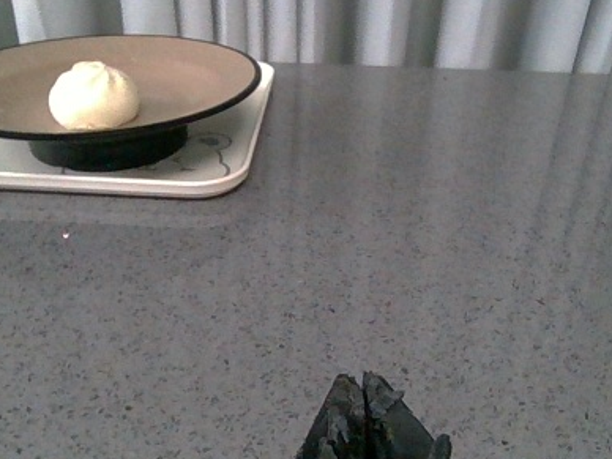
How far from the surface at (x=354, y=114) is the grey speckled table at (x=499, y=245)? Answer: 21.9 cm
Is it the grey speckled table at (x=499, y=245) or the surface at (x=221, y=385) that's farther from the camera? Answer: the grey speckled table at (x=499, y=245)
the surface at (x=388, y=87) further than 100 cm from cam Answer: no
Need to know if the surface at (x=354, y=114) is further from the camera than the surface at (x=414, y=210). Answer: yes
Along the viewing direction, how far away is the surface at (x=505, y=333)? Answer: 29.1 cm
which is nearer, the surface at (x=507, y=291) or the surface at (x=276, y=139) Answer: the surface at (x=507, y=291)
How long would a straight line from the surface at (x=221, y=385) to the surface at (x=388, y=87) be? Answer: 41.7 cm
